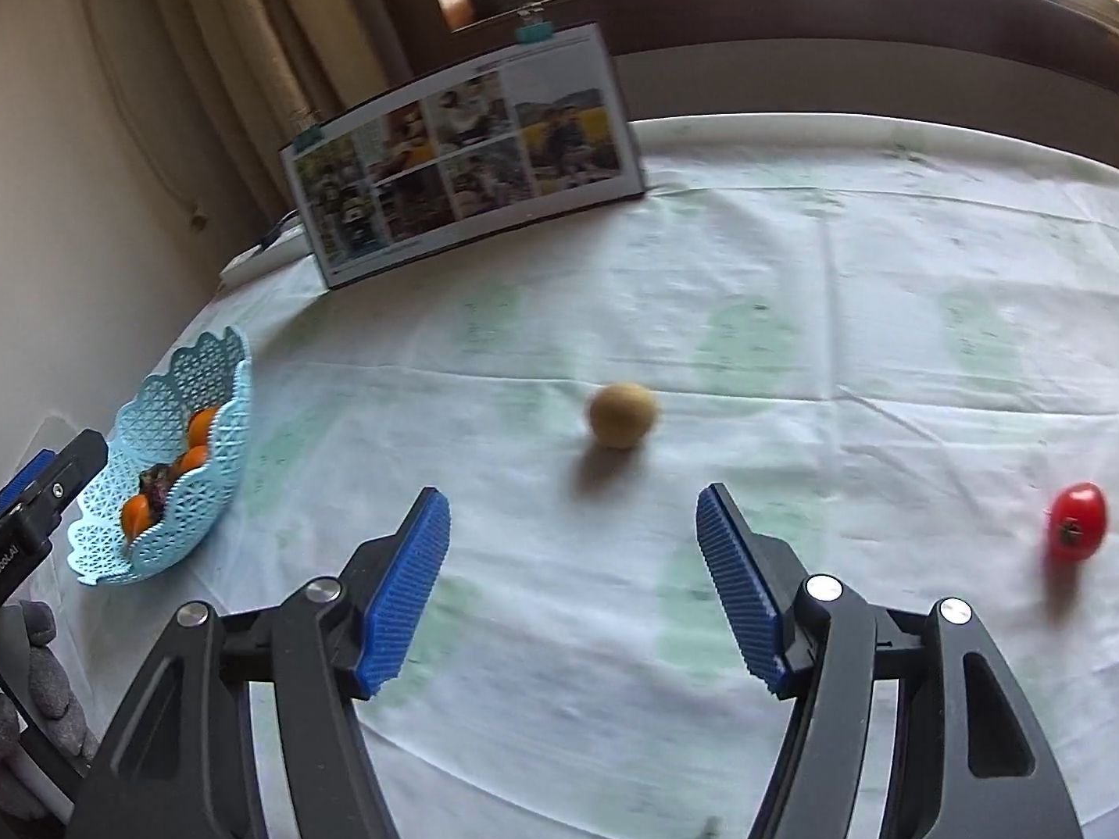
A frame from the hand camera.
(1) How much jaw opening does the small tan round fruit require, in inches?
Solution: 1.1 inches
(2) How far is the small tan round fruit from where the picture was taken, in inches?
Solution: 7.1 inches
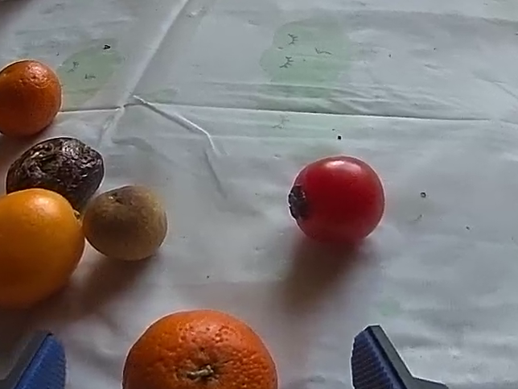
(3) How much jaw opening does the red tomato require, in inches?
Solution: 1.2 inches
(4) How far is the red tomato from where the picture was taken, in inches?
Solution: 5.6 inches
